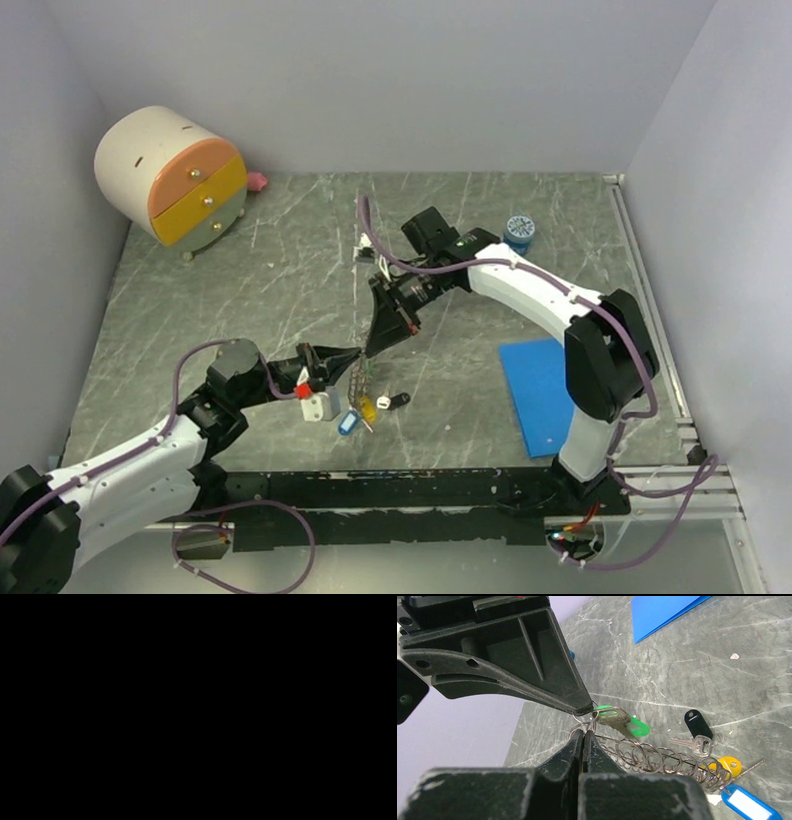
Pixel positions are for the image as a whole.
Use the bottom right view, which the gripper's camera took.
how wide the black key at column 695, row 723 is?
2.2 cm
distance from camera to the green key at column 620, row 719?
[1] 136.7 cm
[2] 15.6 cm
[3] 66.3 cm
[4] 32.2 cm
[2]
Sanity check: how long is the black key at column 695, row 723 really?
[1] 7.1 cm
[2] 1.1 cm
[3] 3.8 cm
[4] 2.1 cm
[3]
